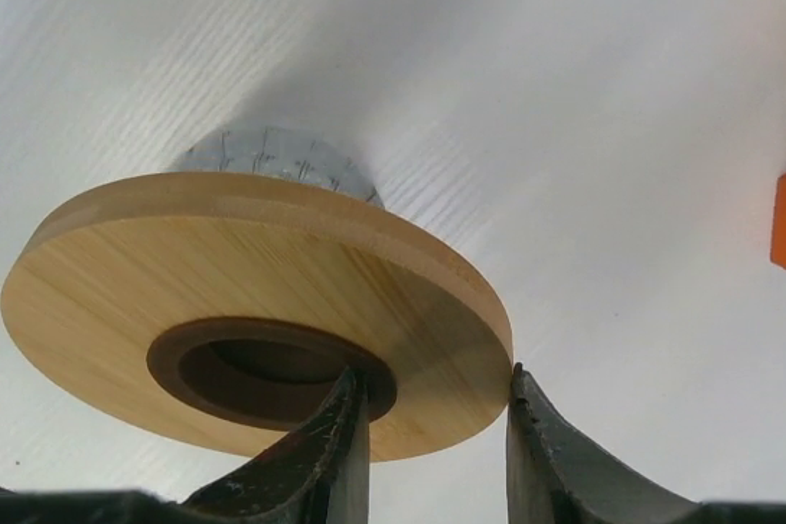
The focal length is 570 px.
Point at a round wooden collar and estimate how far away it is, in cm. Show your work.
Position in the image: (198, 302)
Edges: (13, 267), (510, 367)
Span in pixels = sqrt((510 - 13)^2 + (367 - 267)^2) = 507 px
Real span: about 10.1 cm
Depth = focal length * real span / span in pixels = 570 * 10.1 / 507 = 11.4 cm
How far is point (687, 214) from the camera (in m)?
0.33
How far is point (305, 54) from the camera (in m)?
0.25
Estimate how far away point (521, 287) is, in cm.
32.4
